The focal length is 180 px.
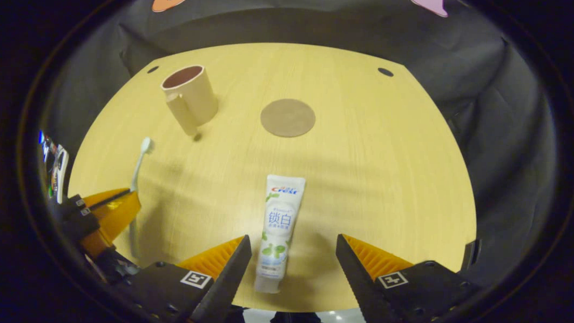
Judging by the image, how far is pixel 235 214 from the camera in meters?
0.20

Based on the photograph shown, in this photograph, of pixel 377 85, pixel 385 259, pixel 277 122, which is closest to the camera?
pixel 385 259

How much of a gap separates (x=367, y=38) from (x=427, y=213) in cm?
63.3

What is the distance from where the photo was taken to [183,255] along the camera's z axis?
170 millimetres

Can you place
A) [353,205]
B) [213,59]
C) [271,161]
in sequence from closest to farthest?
[353,205] → [271,161] → [213,59]

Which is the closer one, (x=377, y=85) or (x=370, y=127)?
(x=370, y=127)

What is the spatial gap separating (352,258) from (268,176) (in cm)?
15.7

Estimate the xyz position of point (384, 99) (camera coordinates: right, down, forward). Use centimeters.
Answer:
(22.2, -16.2, 32.8)

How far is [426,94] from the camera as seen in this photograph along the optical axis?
362 millimetres

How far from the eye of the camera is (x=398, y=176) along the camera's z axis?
230 millimetres

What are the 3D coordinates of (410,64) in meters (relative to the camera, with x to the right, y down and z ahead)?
(0.477, -0.441, 0.442)

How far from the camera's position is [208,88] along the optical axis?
0.777ft

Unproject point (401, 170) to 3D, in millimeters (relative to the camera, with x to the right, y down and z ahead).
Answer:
(184, 16, 235)

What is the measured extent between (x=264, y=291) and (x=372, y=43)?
0.79 m

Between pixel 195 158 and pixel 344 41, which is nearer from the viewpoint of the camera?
pixel 195 158

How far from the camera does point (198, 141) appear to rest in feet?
0.86

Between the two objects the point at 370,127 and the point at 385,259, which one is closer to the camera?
the point at 385,259

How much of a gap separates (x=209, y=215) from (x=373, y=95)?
1.348 feet

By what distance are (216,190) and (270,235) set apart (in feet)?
0.34

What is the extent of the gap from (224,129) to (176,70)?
41.1cm

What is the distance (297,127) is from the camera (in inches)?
10.84

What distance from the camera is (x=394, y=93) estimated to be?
1.135ft

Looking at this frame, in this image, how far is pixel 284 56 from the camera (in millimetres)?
424
